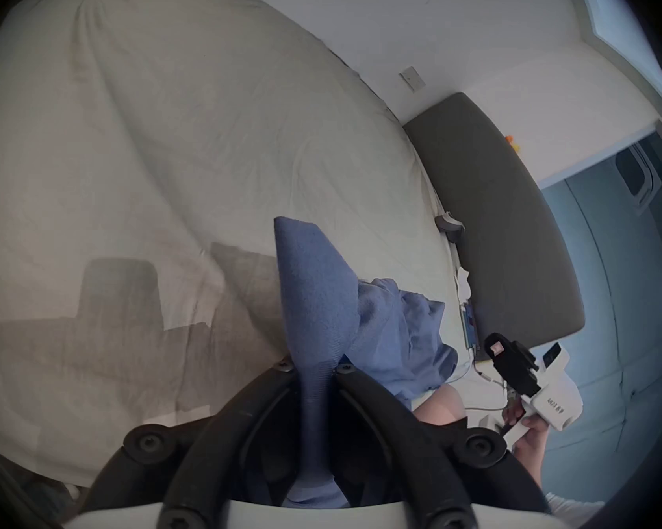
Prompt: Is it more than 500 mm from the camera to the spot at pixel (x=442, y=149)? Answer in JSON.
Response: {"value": true}

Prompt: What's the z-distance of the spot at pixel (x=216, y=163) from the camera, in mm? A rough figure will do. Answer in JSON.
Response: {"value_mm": 189}

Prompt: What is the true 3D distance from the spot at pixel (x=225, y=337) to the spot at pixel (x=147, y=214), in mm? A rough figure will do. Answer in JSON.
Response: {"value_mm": 114}

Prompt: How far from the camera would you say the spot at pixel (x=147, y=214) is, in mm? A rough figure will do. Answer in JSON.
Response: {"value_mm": 130}

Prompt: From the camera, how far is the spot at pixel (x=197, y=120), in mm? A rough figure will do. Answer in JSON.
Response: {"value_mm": 181}

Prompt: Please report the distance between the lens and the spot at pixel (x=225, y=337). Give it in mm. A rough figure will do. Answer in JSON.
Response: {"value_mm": 155}

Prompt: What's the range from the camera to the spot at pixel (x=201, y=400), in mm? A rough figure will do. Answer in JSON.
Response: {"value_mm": 125}

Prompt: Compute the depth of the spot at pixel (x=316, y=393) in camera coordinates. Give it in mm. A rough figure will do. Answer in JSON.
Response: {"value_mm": 86}

